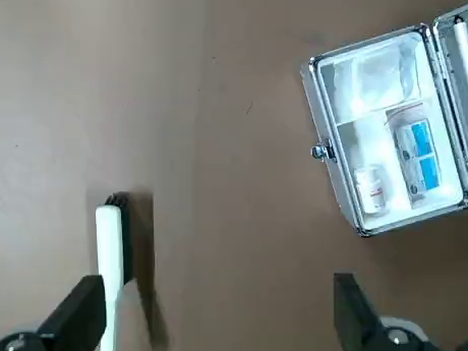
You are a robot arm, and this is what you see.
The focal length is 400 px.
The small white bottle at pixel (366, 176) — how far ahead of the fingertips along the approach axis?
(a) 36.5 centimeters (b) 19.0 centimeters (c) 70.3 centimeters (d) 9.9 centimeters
a
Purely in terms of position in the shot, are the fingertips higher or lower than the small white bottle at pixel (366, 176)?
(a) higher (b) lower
b
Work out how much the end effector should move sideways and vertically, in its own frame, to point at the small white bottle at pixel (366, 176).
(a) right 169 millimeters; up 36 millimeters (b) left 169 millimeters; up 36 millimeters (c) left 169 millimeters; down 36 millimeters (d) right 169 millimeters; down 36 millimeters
d
